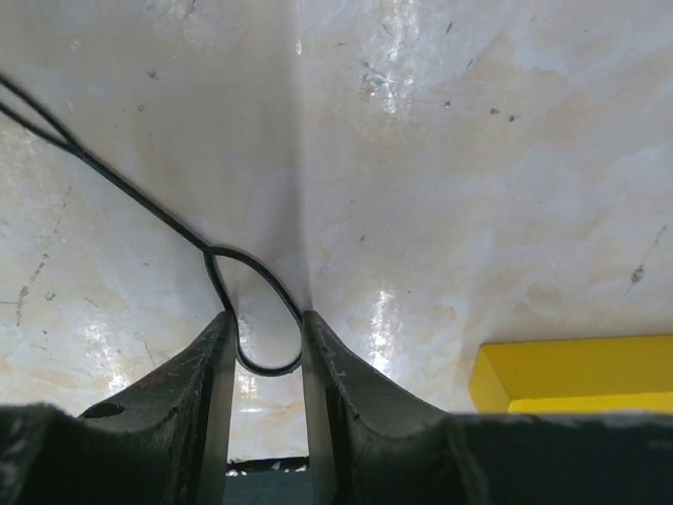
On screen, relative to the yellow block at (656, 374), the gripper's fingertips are higher.
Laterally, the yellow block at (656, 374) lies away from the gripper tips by 12.7 centimeters to the right.
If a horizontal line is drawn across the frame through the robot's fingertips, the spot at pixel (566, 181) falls above it.
